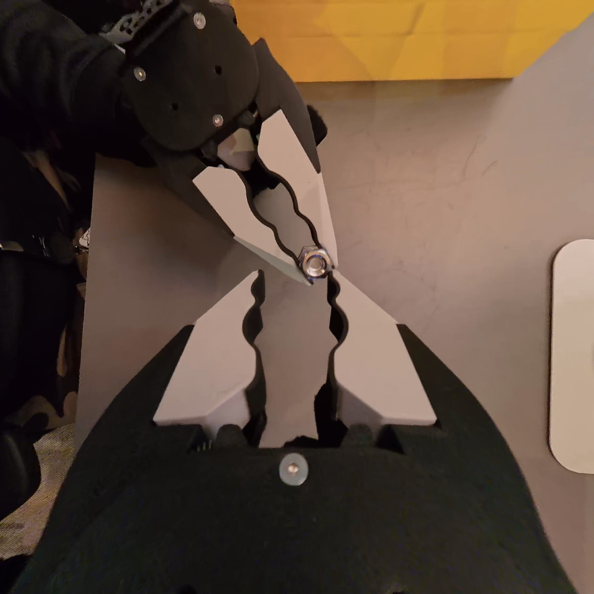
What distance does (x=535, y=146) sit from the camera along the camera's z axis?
0.256m

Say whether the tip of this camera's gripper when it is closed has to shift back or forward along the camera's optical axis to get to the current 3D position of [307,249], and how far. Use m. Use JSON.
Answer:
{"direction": "forward", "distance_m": 0.021}

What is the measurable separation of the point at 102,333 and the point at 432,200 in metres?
0.364

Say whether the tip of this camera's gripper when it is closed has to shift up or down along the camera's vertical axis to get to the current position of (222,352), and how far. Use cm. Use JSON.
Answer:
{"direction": "down", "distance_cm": 3.3}

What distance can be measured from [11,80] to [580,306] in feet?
1.801

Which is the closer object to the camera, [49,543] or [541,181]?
[49,543]

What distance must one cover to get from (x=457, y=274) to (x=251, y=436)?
0.867 feet

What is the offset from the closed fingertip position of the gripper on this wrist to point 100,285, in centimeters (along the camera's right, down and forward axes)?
(-20.2, 0.3, 10.4)

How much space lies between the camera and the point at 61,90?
203 millimetres

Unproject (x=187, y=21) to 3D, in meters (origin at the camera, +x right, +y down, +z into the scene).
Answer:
(-0.055, -0.137, 0.124)

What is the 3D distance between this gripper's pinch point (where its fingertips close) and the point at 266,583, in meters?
0.129

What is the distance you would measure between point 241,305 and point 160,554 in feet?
0.238

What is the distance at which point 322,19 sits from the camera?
19.4cm

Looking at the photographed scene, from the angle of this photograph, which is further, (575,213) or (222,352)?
(575,213)

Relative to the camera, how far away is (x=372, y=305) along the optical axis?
0.104 meters

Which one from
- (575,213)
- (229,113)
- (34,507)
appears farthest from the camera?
(34,507)

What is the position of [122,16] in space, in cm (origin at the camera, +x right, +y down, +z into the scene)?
(-6.8, -11.0, 9.7)

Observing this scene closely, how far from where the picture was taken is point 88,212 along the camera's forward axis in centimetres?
29.6

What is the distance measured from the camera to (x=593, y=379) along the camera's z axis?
24.3 centimetres

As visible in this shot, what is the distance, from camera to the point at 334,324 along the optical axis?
4.29 inches

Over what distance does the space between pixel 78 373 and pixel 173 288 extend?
137 millimetres

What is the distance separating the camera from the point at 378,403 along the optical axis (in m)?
0.066

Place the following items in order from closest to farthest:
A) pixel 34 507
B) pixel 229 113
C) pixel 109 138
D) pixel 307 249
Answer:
1. pixel 229 113
2. pixel 307 249
3. pixel 109 138
4. pixel 34 507

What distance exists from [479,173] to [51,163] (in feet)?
1.505

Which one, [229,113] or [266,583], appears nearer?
[266,583]

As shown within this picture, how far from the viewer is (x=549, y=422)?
9.71 inches

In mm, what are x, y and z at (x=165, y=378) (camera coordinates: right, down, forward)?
(-38, 23, 72)
